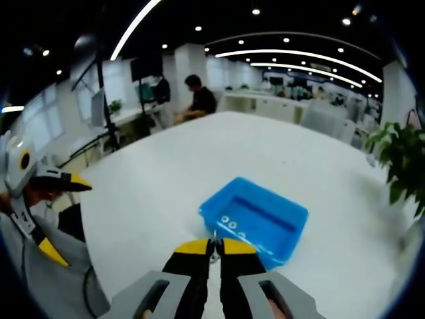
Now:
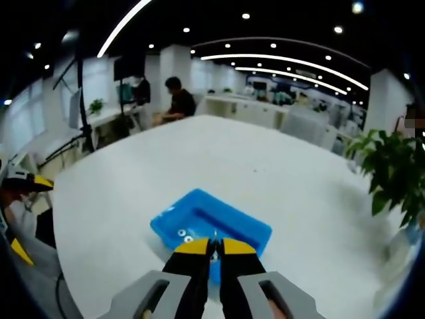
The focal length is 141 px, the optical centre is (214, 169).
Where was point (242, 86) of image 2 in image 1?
[258, 81]
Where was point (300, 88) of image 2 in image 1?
[316, 81]
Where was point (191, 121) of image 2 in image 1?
[215, 117]
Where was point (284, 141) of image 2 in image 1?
[307, 135]
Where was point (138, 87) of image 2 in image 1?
[157, 86]
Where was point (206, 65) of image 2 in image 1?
[222, 62]
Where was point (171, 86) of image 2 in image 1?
[191, 84]
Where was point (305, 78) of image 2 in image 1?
[320, 72]
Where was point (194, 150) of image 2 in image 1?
[225, 144]
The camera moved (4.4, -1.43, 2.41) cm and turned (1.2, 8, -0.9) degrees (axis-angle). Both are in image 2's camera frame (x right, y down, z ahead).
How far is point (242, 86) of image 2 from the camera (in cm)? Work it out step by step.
Match in image 1: (258, 81)
Lens distortion: too large to triangulate
Depth by eye ≈ 549.5 cm
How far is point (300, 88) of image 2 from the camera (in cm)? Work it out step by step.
Match in image 1: (316, 81)
Lens distortion: too large to triangulate
Depth by eye ≈ 382.2 cm
